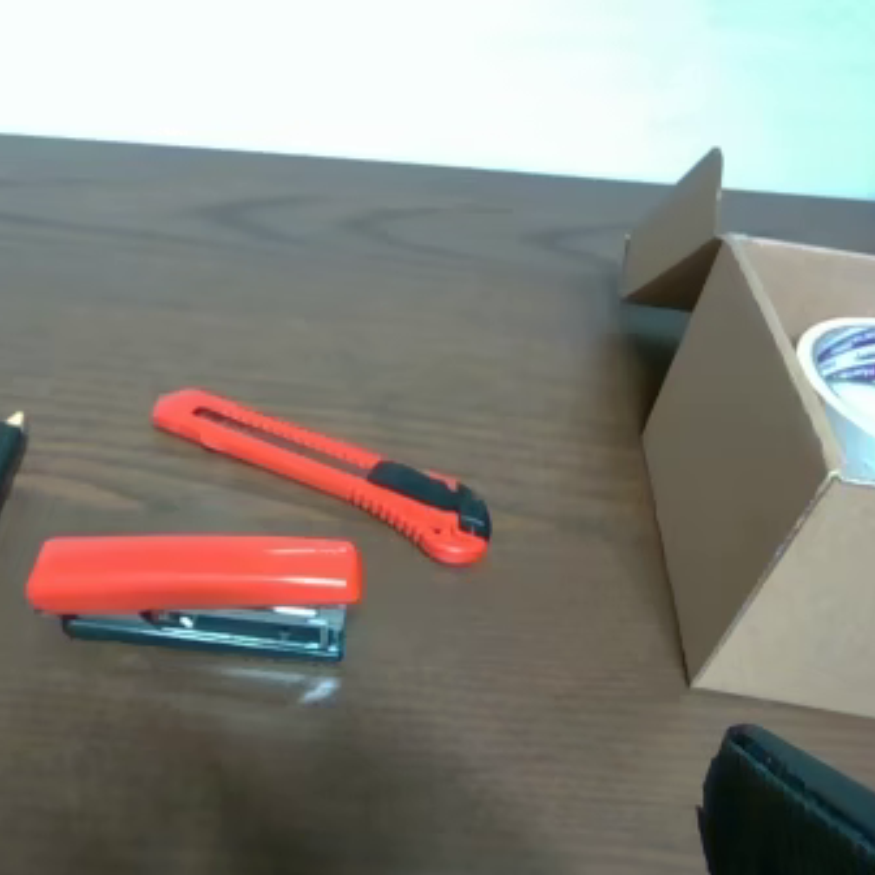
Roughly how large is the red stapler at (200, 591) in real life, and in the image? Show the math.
Real size ≈ 10.0 cm
Edge pixels: (27, 581), (352, 601)
Size in the image = √((352 - 27)² + (601 - 581)²) = 326 px
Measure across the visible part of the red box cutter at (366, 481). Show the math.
Real size ≈ 14.5 cm
Edge pixels: (174, 390), (487, 539)
Size in the image = √((487 - 174)² + (539 - 390)²) = 347 px
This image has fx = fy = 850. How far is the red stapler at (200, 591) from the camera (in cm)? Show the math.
Depth = focal length · real size / size in the image = 850 · 10.0 / 326 = 26.1 cm
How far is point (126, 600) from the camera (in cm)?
25.9
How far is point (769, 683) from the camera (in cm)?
27.0
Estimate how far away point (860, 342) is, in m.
0.288
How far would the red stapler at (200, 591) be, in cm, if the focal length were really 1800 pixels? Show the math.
Depth = focal length · real size / size in the image = 1800 · 10.0 / 326 = 55.2 cm
